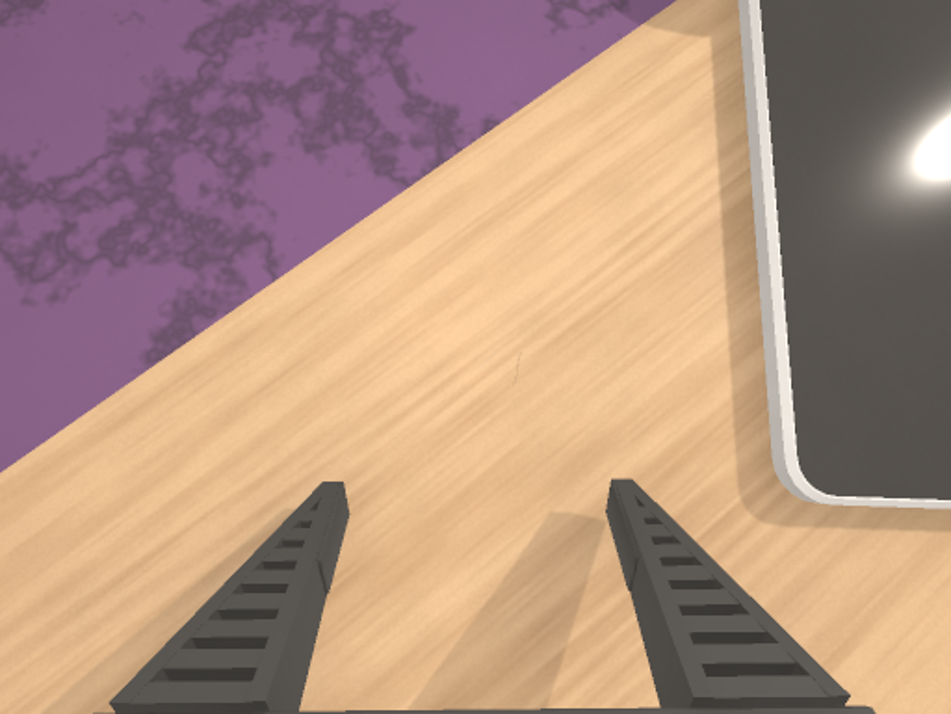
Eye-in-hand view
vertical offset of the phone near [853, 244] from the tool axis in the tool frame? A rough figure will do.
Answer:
Jog 4cm up.
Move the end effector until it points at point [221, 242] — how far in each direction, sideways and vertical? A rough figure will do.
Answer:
6cm left and 4cm up to line up with point [221, 242].
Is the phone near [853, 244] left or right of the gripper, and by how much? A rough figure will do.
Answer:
9cm right or so.
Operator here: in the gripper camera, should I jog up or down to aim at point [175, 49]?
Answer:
Up, in its own frame.
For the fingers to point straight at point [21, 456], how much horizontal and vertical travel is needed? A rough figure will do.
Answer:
Go 11cm left and 0cm up.
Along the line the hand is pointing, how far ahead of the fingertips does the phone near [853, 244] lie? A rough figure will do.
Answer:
Something like 4cm.
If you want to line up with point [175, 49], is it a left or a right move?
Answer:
Confirmed: left.
